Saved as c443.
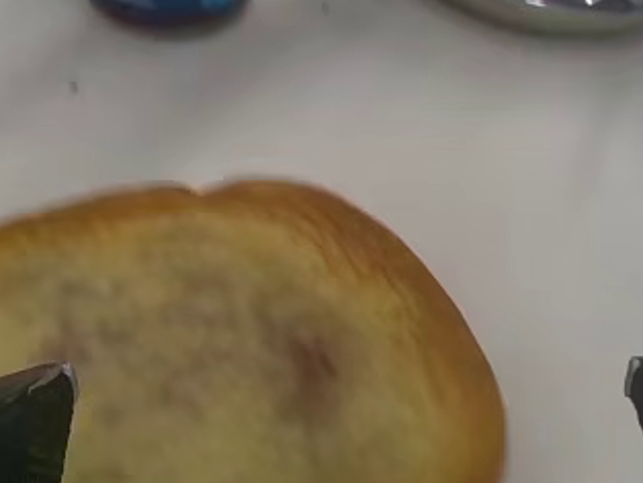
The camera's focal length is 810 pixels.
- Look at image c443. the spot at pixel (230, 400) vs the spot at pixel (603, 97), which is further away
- The spot at pixel (603, 97)
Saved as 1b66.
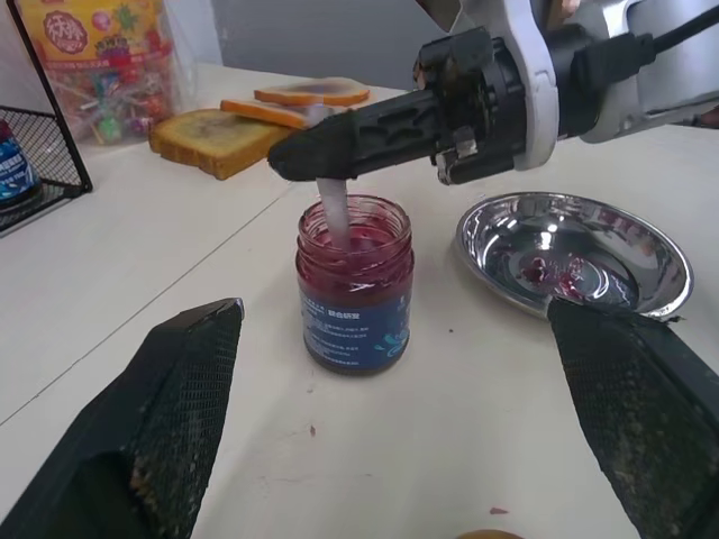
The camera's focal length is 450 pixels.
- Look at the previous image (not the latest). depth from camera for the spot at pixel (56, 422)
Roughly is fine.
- 9 centimeters
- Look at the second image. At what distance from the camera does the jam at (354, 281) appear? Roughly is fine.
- 20 centimeters
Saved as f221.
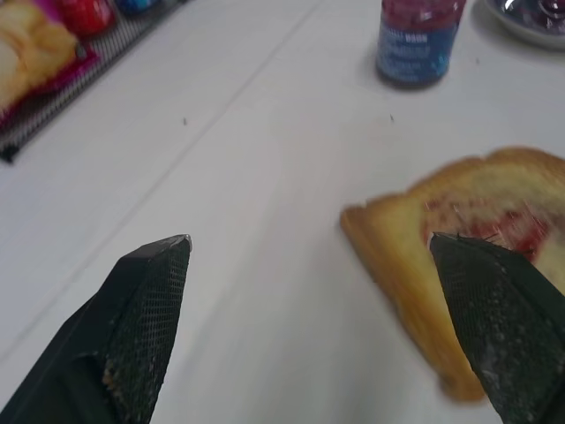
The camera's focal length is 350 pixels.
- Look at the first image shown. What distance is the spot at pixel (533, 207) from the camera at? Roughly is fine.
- 24 centimeters
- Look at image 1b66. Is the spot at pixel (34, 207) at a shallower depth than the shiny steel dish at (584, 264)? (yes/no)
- No
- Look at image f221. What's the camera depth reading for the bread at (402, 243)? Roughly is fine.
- 19 centimeters
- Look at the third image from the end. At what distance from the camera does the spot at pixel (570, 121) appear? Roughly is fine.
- 27 centimeters
